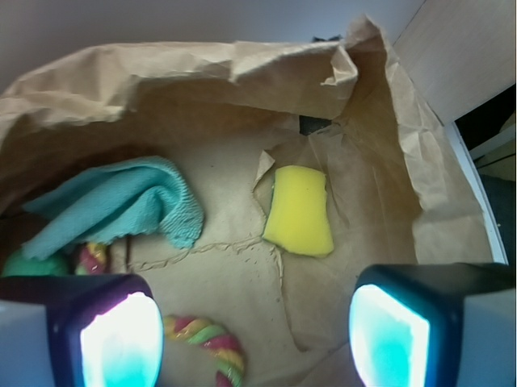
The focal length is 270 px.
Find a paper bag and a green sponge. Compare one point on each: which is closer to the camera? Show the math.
Paper bag: pixel (405, 138), depth: about 7.9 cm
Green sponge: pixel (300, 211), depth: about 17.0 cm
Depths: 7.9 < 17.0
Closer to the camera: paper bag
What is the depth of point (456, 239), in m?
0.08
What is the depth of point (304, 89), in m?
0.11
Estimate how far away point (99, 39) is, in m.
0.15
